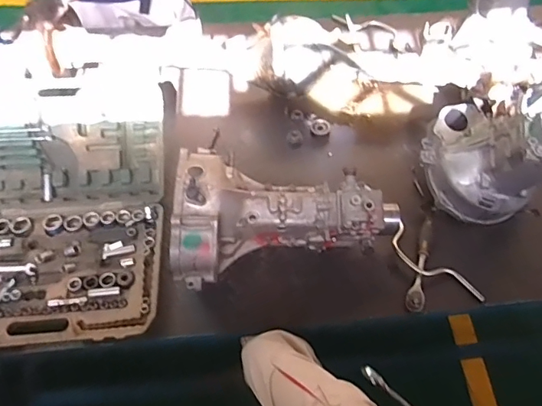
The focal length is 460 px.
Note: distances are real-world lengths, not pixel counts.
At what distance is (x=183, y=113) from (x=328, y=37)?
454 mm

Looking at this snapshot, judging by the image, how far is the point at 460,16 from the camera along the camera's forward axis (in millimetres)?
1465

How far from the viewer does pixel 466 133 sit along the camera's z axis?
105.6 centimetres

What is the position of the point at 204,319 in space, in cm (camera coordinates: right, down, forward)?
(-14.5, 25.6, 102.2)

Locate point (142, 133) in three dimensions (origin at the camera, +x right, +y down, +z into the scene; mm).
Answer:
(-315, -172, 1163)

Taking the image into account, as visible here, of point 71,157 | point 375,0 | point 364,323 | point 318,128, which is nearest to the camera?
point 364,323

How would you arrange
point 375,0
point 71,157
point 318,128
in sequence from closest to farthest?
point 71,157, point 318,128, point 375,0

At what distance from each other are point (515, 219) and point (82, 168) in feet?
3.503

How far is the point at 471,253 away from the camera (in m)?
1.165

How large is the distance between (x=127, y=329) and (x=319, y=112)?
2.497ft

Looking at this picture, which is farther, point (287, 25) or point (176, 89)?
point (176, 89)

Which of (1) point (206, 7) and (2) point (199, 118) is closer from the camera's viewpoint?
(2) point (199, 118)

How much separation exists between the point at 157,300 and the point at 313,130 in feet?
1.997

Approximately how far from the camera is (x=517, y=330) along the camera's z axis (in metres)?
1.526

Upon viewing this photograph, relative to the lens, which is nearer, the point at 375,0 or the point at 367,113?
the point at 367,113

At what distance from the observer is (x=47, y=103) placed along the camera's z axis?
116.5cm

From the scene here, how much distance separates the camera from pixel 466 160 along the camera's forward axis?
1.012 m

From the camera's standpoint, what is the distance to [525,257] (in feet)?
3.667

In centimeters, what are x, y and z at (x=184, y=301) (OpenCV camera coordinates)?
(-19.0, 21.8, 103.3)

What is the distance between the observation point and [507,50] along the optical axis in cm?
118.5

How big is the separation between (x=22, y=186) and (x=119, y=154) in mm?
230

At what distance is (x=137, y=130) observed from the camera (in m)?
1.166

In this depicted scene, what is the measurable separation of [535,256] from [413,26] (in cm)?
84.8
